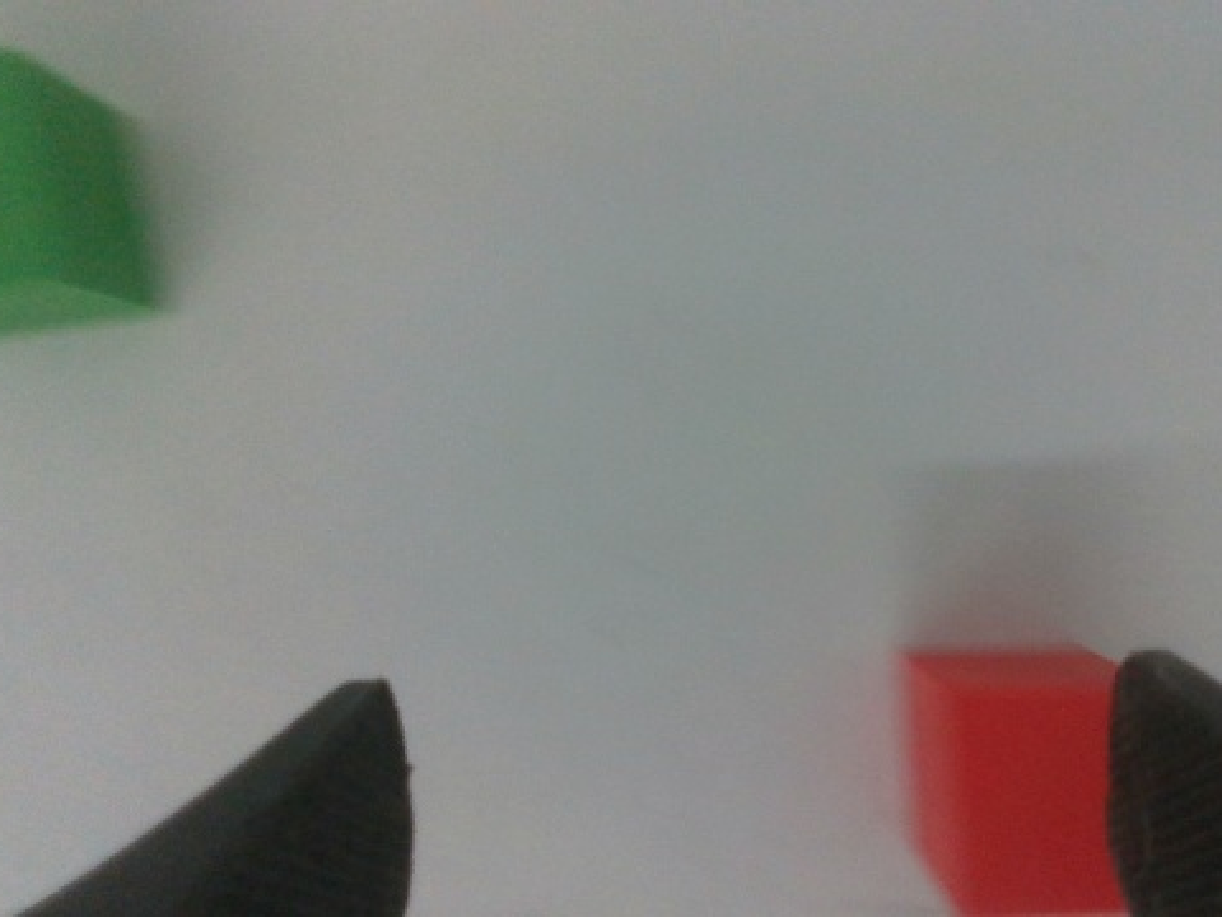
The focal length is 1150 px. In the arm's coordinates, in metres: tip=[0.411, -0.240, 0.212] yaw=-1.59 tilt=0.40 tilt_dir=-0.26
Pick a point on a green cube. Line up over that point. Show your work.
Green cube: at (31, 217)
Where the gripper would land: (686, 595)
Gap right in the picture ~ -0.142 m
Gap up in the picture ~ 0.090 m
Picture right, in the arm's axes = (cos(yaw), sin(yaw)) = (cos(-1.59), sin(-1.59)) = (-0.019, -1.000)
Picture up, in the arm's axes = (-sin(yaw), cos(yaw)) = (1.000, -0.019)
Move = gap right * picture right + gap up * picture up = -0.142 * (-0.019, -1.000) + 0.090 * (1.000, -0.019) = (0.093, 0.140) m
New position = tip + move = (0.411, -0.240) + (0.093, 0.140) = (0.504, -0.100) m
Length of the move = sqrt(0.093**2 + 0.140**2) = 0.168 m
Lined up to begin with (within 0.02 m)? 0.168 >= 0.02, so no
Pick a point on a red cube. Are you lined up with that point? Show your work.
Red cube: at (1009, 709)
Where the gripper would land: (686, 595)
Gap right in the picture ~ 0.060 m
Gap up in the picture ~ -0.019 m
Picture right, in the arm's axes = (cos(yaw), sin(yaw)) = (cos(-1.59), sin(-1.59)) = (-0.019, -1.000)
Picture up, in the arm's axes = (-sin(yaw), cos(yaw)) = (1.000, -0.019)
Move = gap right * picture right + gap up * picture up = 0.060 * (-0.019, -1.000) + (-0.019) * (1.000, -0.019) = (-0.020, -0.060) m
New position = tip + move = (0.411, -0.240) + (-0.020, -0.060) = (0.391, -0.300) m
Length of the move = sqrt((-0.020)**2 + (-0.060)**2) = 0.063 m
Lined up (within 0.02 m)? 0.063 >= 0.02, so no
